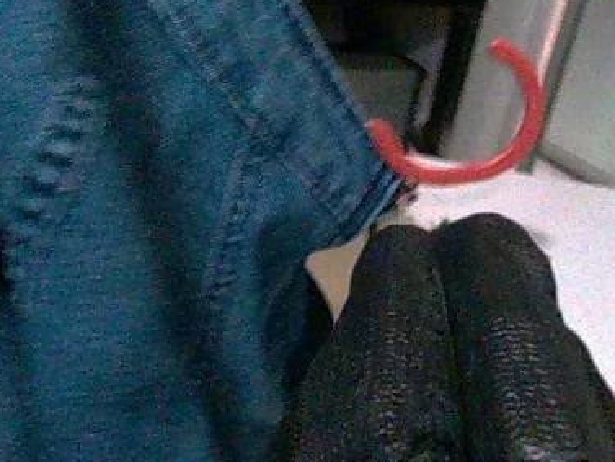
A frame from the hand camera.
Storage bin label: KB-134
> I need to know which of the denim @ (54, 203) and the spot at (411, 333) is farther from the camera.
denim @ (54, 203)
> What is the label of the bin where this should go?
It should go in the bin labelled KB-134.
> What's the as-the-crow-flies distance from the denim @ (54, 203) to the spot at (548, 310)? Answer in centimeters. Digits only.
9.7
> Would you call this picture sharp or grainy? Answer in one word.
Grainy
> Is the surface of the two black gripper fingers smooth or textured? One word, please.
Textured
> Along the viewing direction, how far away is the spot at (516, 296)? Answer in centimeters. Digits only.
7.0
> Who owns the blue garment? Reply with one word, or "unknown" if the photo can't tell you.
Unknown
